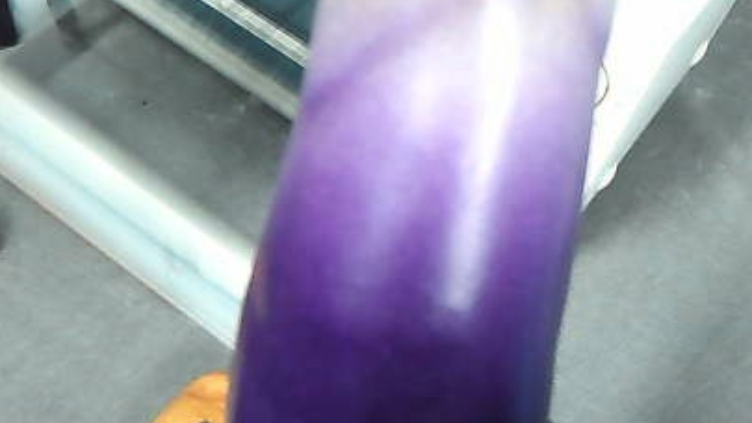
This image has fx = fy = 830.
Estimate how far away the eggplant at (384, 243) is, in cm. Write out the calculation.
Actual size ≈ 3.3 cm
Edges: (266, 228), (569, 268)
Size in pixels = √((569 − 266)² + (268 − 228)²) = 306 px
Depth = focal length × actual size ÷ size in pixels = 830 × 3.3 ÷ 306 = 9.0 cm
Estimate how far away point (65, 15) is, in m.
0.556
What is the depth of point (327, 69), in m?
0.088
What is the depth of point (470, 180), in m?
0.082
